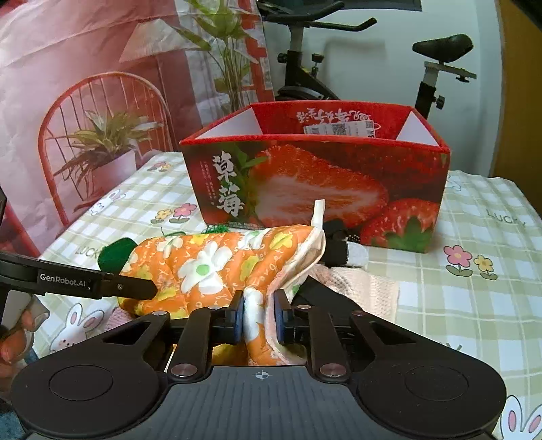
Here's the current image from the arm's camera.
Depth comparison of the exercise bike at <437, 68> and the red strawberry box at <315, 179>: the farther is the exercise bike.
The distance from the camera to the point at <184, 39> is 59.5 centimeters.
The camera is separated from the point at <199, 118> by 77.4 centimeters.
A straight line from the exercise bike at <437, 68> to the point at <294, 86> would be 63.8 centimeters long.
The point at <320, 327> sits 7.8 centimeters from the camera.
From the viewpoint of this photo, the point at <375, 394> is 4.5 centimeters away.
